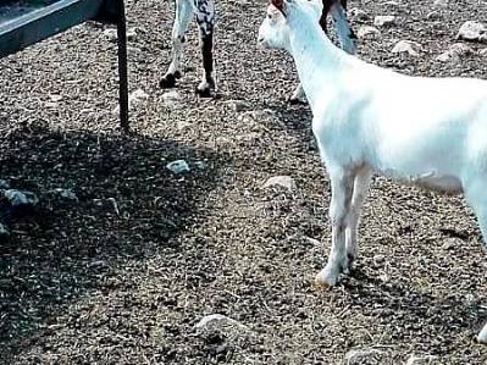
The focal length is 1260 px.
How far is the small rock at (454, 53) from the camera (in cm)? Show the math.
Endpoints: (437, 60), (470, 46)
True span: about 20.4 cm
Span in the image = sqrt((470 - 437)^2 + (60 - 46)^2) = 36 px
Distance from the camera = focal length * true span / span in the image = 1260 * 20.4 / 36 = 714.0 cm
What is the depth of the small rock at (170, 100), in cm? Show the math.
Endpoints: (158, 98), (181, 98)
True span: about 12.0 cm
Span in the image = 181 - 158 = 23 px
Distance from the camera = focal length * true span / span in the image = 1260 * 12.0 / 23 = 657.4 cm
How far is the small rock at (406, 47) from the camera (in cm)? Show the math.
Endpoints: (391, 49), (421, 52)
True span: about 17.7 cm
Span in the image = sqrt((421 - 391)^2 + (52 - 49)^2) = 30 px
Distance from the camera = focal length * true span / span in the image = 1260 * 17.7 / 30 = 743.4 cm
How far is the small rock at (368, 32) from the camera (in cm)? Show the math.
Endpoints: (356, 32), (380, 33)
True span: about 14.5 cm
Span in the image = sqrt((380 - 356)^2 + (33 - 32)^2) = 24 px
Distance from the camera = focal length * true span / span in the image = 1260 * 14.5 / 24 = 761.2 cm
